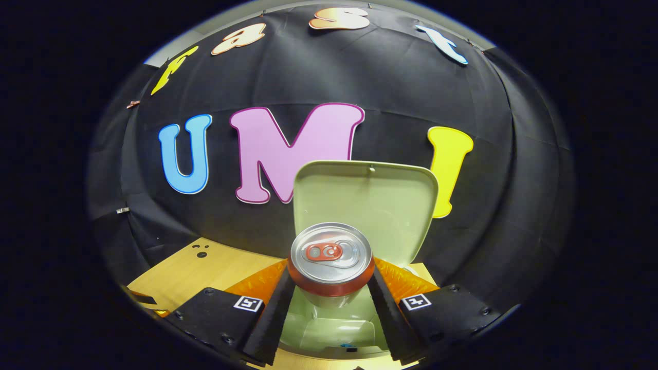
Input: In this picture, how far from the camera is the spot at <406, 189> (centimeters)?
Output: about 18.3 cm
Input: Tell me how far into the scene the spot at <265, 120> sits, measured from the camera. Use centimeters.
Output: about 35.7 cm
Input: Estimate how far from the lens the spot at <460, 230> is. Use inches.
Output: about 16.5 in
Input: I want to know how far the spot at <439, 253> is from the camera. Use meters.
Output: about 0.473 m
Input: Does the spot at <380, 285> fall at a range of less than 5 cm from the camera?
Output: nope
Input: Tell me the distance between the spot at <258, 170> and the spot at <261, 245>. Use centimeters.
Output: about 36.2 cm
